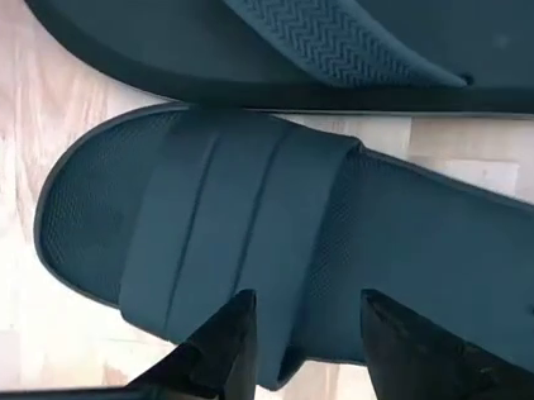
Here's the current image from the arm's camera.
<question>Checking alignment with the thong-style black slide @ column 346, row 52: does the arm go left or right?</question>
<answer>Right.</answer>
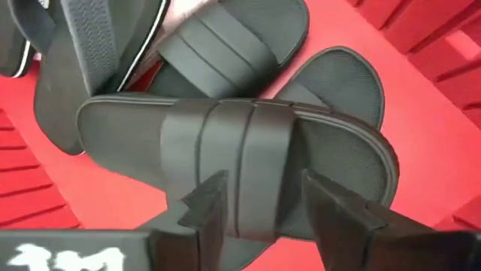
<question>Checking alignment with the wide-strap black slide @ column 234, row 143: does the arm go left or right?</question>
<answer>Left.</answer>
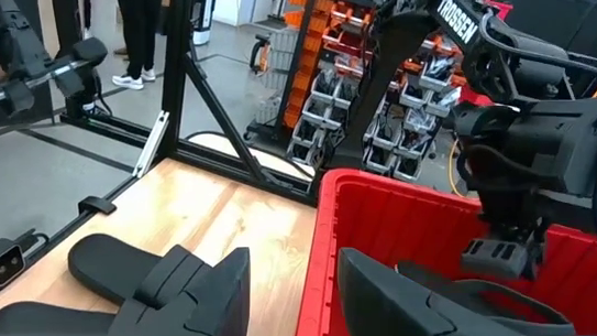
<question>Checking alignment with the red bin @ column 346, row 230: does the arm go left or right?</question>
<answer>Right.</answer>
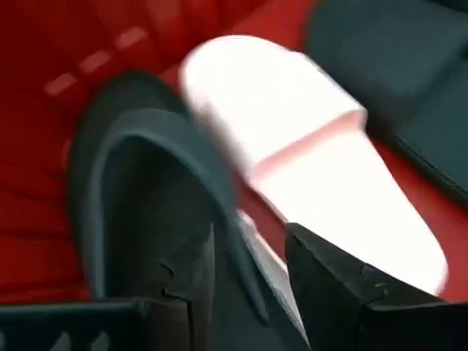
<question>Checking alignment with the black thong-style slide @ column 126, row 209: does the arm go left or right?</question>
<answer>Left.</answer>
